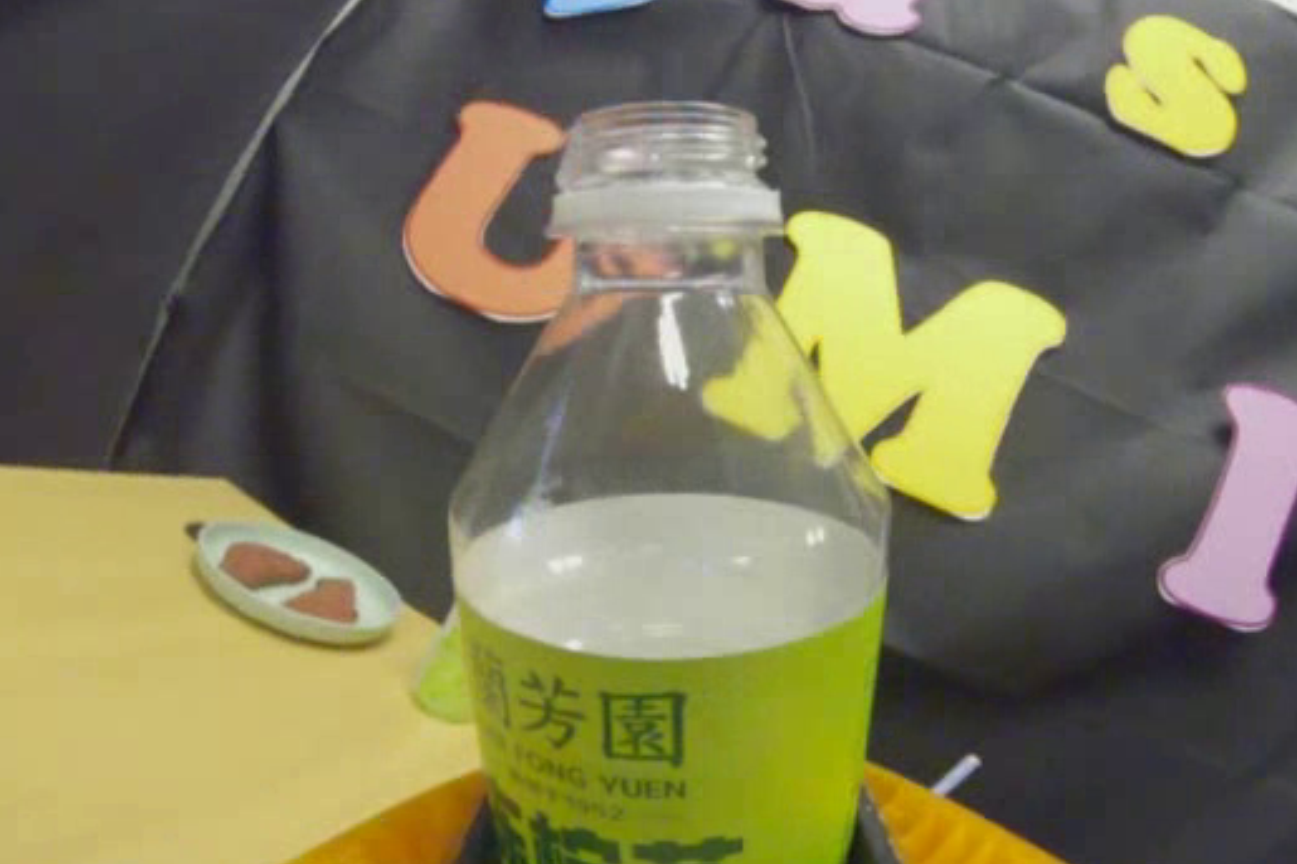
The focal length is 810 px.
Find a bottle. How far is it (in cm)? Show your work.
Location: (668, 507)
Edges: (457, 593), (882, 593)
Size in pixels = 882 - 457 = 425 px
Physical size ~ 5.5 cm
Distance = focal length * physical size / size in pixels = 810 * 5.5 / 425 = 10.5 cm
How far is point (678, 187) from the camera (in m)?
0.100
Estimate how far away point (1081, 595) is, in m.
0.765
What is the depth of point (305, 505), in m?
0.933
